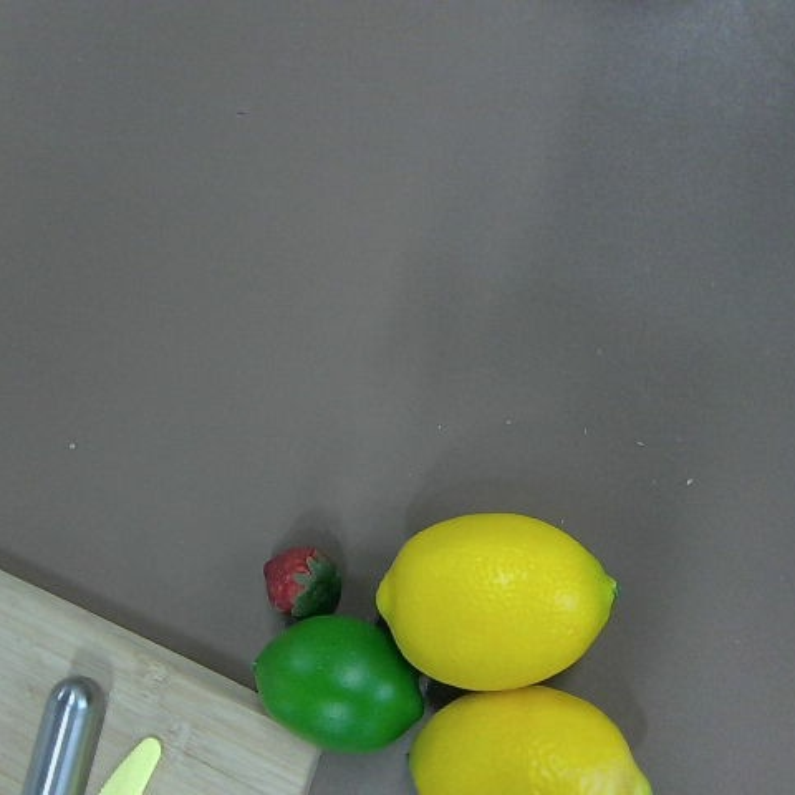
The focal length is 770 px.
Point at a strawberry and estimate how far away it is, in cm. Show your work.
Pixel: (302, 583)
Opposite edges: (266, 590), (340, 573)
Size in the image = √((340 − 266)² + (590 − 573)²) = 76 px
Physical size ≈ 3.3 cm
Distance from the camera = focal length × physical size ÷ size in the image = 770 × 3.3 ÷ 76 = 33.4 cm
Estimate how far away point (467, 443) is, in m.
0.342
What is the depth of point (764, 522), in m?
0.310
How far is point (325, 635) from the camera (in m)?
0.315
